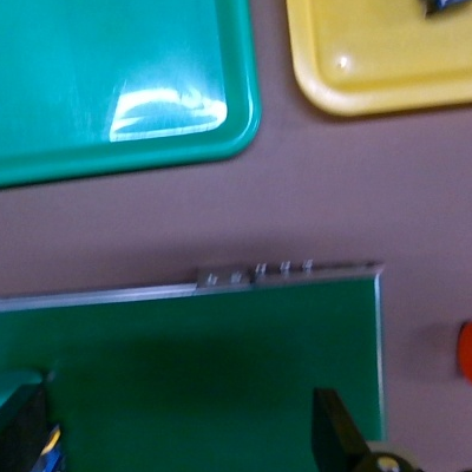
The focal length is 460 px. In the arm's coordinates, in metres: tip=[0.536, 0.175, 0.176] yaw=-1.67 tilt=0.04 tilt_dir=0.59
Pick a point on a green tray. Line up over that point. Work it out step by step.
Green tray: at (35, 65)
Spot straight below the gripper: (198, 317)
Gap right in the image ~ -0.116 m
Gap up in the image ~ 0.167 m
Image right, in the arm's axes = (cos(yaw), sin(yaw)) = (cos(-1.67), sin(-1.67)) = (-0.099, -0.995)
Image up, in the arm's axes = (-sin(yaw), cos(yaw)) = (0.995, -0.099)
Move = gap right * image right + gap up * image up = -0.116 * (-0.099, -0.995) + 0.167 * (0.995, -0.099) = (0.178, 0.099) m
Goal = tip + move = (0.536, 0.175) + (0.178, 0.099) = (0.714, 0.274) m
Distance to move = sqrt(0.178**2 + 0.099**2) = 0.204 m
Already lined up (within 0.02 m)? 0.204 >= 0.02, so no
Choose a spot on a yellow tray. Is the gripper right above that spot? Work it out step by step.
Yellow tray: at (368, 53)
Spot straight below the gripper: (198, 317)
Gap right in the image ~ 0.122 m
Gap up in the image ~ 0.172 m
Image right, in the arm's axes = (cos(yaw), sin(yaw)) = (cos(-1.67), sin(-1.67)) = (-0.099, -0.995)
Image up, in the arm's axes = (-sin(yaw), cos(yaw)) = (0.995, -0.099)
Move = gap right * image right + gap up * image up = 0.122 * (-0.099, -0.995) + 0.172 * (0.995, -0.099) = (0.159, -0.138) m
Goal = tip + move = (0.536, 0.175) + (0.159, -0.138) = (0.695, 0.037) m
Distance to move = sqrt(0.159**2 + (-0.138)**2) = 0.211 m
Lined up (within 0.02 m)? 0.211 >= 0.02, so no
